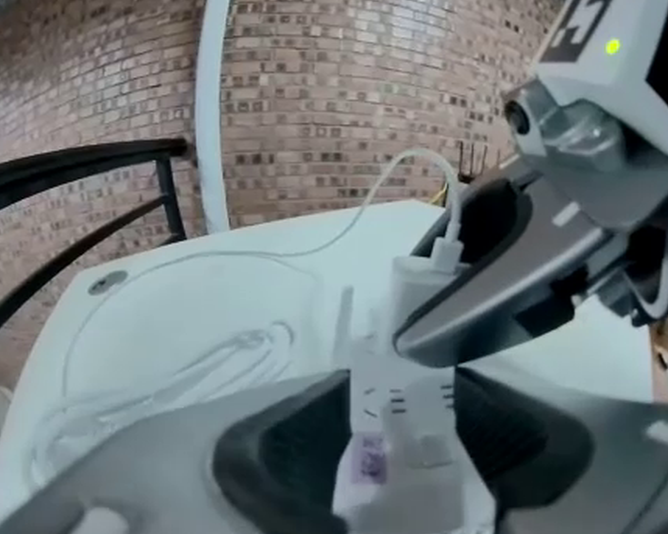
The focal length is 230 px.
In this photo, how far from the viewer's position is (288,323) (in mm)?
218

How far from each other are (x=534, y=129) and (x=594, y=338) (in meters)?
0.222

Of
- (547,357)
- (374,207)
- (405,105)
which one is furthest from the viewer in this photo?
(405,105)

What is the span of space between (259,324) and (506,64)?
5.682 ft

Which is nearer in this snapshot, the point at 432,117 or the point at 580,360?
the point at 580,360

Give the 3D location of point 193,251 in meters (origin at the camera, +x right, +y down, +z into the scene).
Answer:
(-0.226, -0.023, 0.368)

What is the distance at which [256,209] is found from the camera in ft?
3.807

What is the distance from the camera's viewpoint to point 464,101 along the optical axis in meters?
0.970

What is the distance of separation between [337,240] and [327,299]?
6.24 inches

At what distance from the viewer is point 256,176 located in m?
1.088

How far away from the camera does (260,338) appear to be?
18.5 cm

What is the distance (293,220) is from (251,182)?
759mm

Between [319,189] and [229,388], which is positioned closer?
[229,388]

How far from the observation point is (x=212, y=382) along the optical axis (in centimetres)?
15.2

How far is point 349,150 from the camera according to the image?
107.0cm

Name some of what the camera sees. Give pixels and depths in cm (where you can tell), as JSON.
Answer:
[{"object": "charger", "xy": [425, 282], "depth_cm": 11.5}, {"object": "strip", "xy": [407, 460]}]

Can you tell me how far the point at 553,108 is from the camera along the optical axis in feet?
0.210

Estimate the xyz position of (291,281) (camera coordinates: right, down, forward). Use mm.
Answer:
(-50, 17, 282)
